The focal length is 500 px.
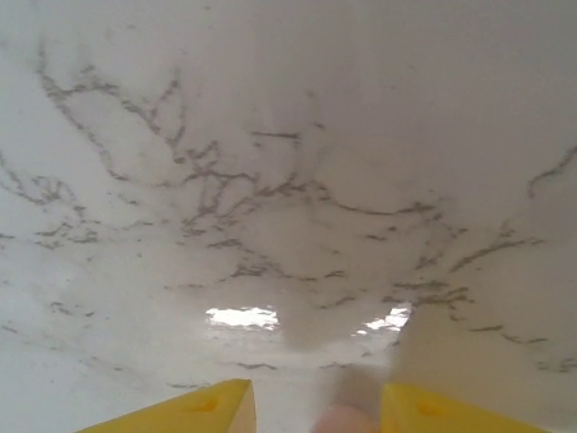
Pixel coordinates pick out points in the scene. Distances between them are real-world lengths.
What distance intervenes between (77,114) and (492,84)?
0.07 meters

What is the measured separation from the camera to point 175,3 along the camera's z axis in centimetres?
8.0

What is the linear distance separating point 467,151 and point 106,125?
65 millimetres

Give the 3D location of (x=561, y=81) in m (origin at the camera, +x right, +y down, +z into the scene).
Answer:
(0.037, -0.018, 0.065)

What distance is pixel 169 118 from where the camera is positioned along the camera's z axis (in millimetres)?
89

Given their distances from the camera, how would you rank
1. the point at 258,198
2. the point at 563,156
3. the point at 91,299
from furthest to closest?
the point at 91,299 > the point at 258,198 > the point at 563,156

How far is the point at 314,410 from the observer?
10.6 cm

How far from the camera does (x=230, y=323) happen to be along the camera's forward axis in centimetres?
10.4

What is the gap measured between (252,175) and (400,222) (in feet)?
0.09

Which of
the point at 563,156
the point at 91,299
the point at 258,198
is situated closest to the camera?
the point at 563,156

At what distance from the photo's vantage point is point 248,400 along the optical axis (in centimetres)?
8.8

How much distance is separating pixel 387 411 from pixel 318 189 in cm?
4.0

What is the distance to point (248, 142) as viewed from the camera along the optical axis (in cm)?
8.6

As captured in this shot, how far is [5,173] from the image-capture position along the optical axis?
0.356 feet

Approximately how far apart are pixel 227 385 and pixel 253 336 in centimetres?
1.7

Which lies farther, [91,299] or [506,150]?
[91,299]

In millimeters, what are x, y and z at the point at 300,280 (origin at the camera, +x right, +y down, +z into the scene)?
(2, 12, 94)

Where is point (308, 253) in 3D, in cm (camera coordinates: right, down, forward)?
(0.4, 0.7, 9.1)

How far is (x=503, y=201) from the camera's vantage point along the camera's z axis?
0.07 meters

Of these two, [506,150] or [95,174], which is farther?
[95,174]

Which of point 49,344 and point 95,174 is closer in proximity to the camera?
point 95,174

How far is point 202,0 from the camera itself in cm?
7.8

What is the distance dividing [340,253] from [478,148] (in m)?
0.03
